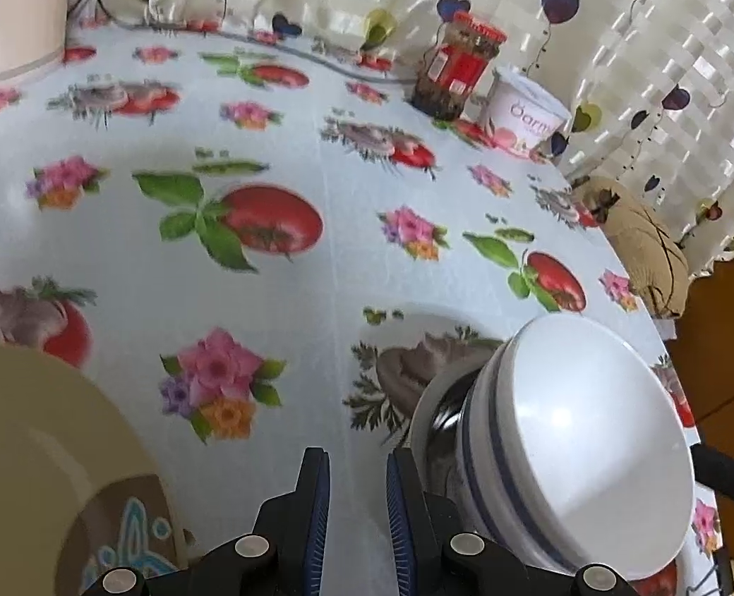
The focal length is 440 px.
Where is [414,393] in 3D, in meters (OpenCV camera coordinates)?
(0.025, 0.050, 0.224)

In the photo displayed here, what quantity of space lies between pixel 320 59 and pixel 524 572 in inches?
22.39

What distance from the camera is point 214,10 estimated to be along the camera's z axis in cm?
45.3

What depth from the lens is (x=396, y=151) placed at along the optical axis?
389 mm

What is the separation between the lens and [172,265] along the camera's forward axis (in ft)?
0.711

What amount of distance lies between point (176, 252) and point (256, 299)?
53 millimetres

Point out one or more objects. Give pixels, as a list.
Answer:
- white bowl (590,444)

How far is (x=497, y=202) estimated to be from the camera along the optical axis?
0.405 meters

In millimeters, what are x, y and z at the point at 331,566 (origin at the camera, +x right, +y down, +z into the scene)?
(-14, 109, 152)

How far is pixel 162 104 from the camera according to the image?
314mm

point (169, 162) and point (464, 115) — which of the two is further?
point (464, 115)

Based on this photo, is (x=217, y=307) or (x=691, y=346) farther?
(x=691, y=346)

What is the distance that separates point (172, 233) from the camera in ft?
0.758

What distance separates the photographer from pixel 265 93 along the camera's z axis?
38.1 centimetres

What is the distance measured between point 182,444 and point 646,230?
0.771 metres

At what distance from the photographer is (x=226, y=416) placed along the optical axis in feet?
0.582

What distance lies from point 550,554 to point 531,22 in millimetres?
666

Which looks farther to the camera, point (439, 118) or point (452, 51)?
point (439, 118)
